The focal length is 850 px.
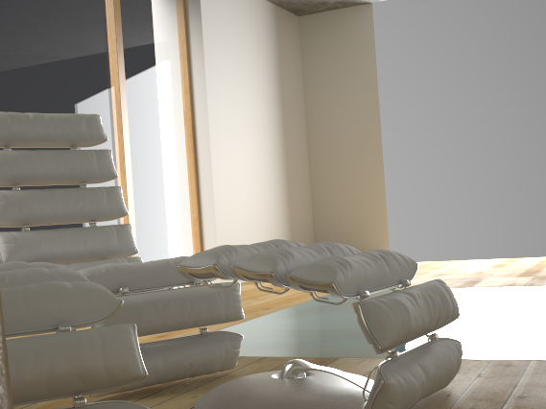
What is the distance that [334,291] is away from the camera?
199cm

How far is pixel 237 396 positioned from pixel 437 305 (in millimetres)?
567

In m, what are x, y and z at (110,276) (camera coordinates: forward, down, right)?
(2.54, 0.22, -0.49)

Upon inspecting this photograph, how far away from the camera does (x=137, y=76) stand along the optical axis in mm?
5833

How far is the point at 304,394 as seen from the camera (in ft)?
7.14

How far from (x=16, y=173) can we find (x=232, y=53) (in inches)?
162

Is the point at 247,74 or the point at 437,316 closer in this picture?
the point at 437,316

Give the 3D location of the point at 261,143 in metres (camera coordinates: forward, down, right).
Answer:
(7.35, -0.52, -0.10)

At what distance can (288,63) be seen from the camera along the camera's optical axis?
8.06 meters

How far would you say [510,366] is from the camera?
105 inches

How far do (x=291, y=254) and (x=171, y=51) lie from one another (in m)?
4.39

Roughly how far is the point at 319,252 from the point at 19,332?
35.0 inches

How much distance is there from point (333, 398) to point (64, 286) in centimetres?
77

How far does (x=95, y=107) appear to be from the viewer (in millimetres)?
5332

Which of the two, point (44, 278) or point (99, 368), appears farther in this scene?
point (44, 278)

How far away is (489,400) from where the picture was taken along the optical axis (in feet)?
7.24

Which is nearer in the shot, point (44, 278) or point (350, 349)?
point (44, 278)

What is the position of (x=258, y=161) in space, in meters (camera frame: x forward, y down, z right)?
(7.26, -0.36, -0.13)

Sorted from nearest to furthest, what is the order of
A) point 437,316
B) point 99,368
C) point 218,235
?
point 99,368 → point 437,316 → point 218,235

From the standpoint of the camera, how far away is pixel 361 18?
8.16 metres

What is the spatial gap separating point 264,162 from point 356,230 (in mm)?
1350

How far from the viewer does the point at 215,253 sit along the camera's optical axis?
2.18 m

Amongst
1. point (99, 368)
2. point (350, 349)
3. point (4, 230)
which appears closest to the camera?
point (99, 368)
